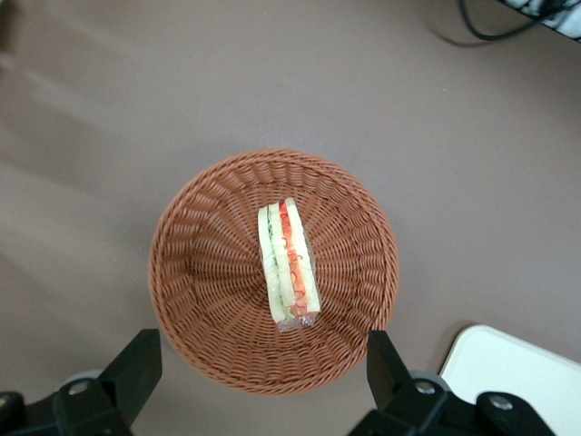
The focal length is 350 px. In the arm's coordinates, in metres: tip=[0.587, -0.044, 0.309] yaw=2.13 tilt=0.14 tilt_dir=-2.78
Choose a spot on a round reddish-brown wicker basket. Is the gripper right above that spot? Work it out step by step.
Round reddish-brown wicker basket: pixel (206, 276)
Where the gripper would land: (275, 266)
Offset right in the image ≈ -0.090 m
Offset up in the image ≈ -0.025 m
Image right, in the arm's axes = (cos(yaw), sin(yaw)) = (cos(2.13), sin(2.13)) = (-0.531, 0.848)
Image up, in the arm's axes = (-sin(yaw), cos(yaw)) = (-0.848, -0.531)
Move = offset right × image right + offset up × image up = -0.090 × (-0.531, 0.848) + (-0.025) × (-0.848, -0.531) = (0.069, -0.063) m
New position = tip + move = (0.587, -0.044) + (0.069, -0.063) = (0.656, -0.107) m
Distance to move = √(0.069² + (-0.063)²) = 0.093 m
Lined up (within 0.02 m)? 0.093 ≥ 0.02, so no
